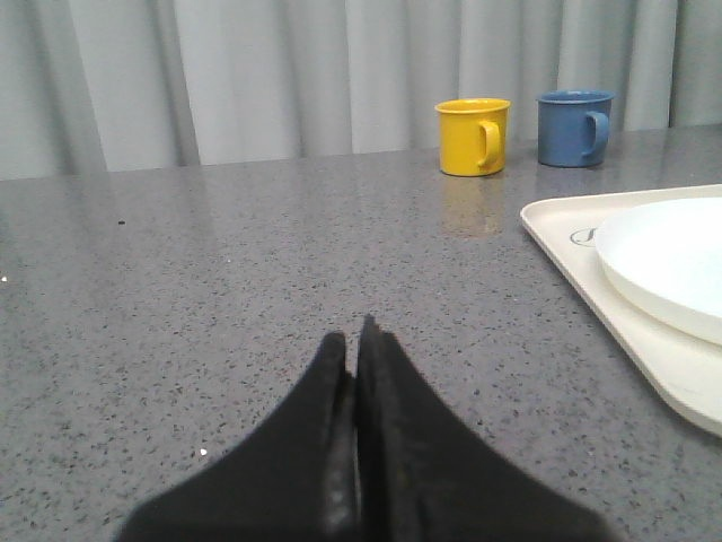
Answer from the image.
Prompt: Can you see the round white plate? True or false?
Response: True

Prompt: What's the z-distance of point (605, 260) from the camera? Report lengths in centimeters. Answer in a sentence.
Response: The depth of point (605, 260) is 31.1 centimeters.

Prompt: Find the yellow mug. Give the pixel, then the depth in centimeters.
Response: (474, 136), 54.4 centimeters

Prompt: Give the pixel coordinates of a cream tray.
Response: (564, 232)

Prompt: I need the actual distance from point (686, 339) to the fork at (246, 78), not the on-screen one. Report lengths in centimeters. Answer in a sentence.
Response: I'd need a view that shows the fork, and this one doesn't.

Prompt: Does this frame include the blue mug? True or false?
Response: True

